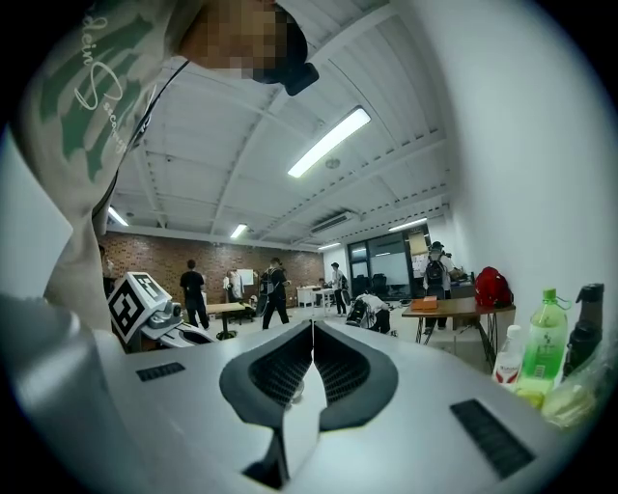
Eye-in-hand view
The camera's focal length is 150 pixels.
Please report the distance between the lens and the surface at (368, 144). In m, please.
=> approx. 1.74 meters
How far apart are the surface at (286, 147) and the surface at (294, 188) in real space, point to point, in m?
=> approx. 0.99 meters
For the log: distance between the surface at (304, 231) and the surface at (368, 144), in m?
=> approx. 3.41 meters
Please report the distance between the lens and the surface at (224, 337). In m, please.
=> approx. 2.09 meters
Give the depth of the surface at (286, 147) relative to the camera. In m, please.
=> approx. 1.76 meters
Depth-wise, the surface at (282, 255) or the surface at (314, 181): which comes first?
=> the surface at (314, 181)
